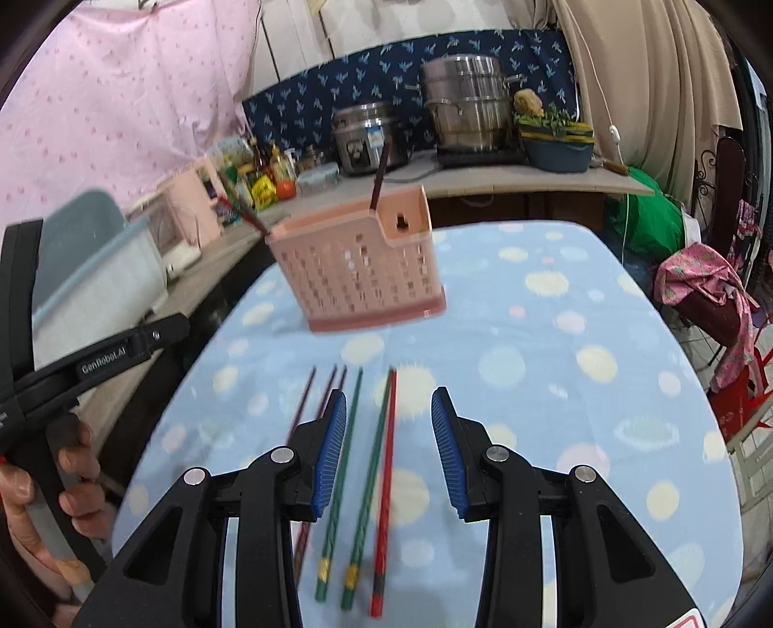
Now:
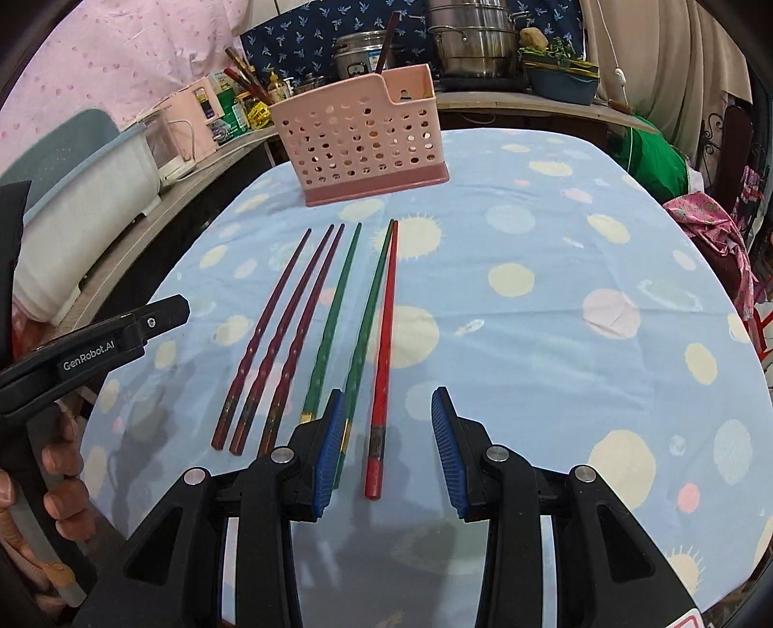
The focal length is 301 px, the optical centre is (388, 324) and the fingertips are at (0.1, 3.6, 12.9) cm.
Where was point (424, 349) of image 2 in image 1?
[417, 512]
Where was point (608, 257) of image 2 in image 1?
[589, 404]
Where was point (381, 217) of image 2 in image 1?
[381, 362]
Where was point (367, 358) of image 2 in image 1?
[370, 519]
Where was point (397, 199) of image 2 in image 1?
[396, 338]
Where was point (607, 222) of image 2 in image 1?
[596, 356]
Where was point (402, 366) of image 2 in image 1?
[399, 524]
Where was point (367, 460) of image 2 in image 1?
[372, 595]
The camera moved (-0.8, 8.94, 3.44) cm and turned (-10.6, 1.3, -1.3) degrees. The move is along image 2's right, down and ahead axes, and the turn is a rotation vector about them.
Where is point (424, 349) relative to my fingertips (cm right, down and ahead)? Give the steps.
In image 1: (417, 512)
Lens distortion: too large to triangulate
Estimated depth ≈ 18.3 cm
Right of the camera = (x − centre x) × depth / focal length = (424 − 388) × 18.3 / 301 = 2.2 cm
Down from the camera = (y − centre y) × depth / focal length = (349 − 324) × 18.3 / 301 = 1.5 cm
Offset = (right, down, depth) − fingertips = (2.2, 1.5, 18.3) − (0.1, 3.6, 12.9) = (2.1, -2.1, 5.4) cm
Between the fingers? no
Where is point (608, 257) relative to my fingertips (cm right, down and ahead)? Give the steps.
In image 1: (589, 404)
Lens distortion: too large to triangulate
Estimated depth ≈ 19.5 cm
Right of the camera ≈ 18.2 cm
Down from the camera ≈ -5.6 cm
Offset = (right, down, depth) − fingertips = (18.2, -5.6, 19.5) − (0.1, 3.6, 12.9) = (18.1, -9.2, 6.6) cm
Between the fingers? no
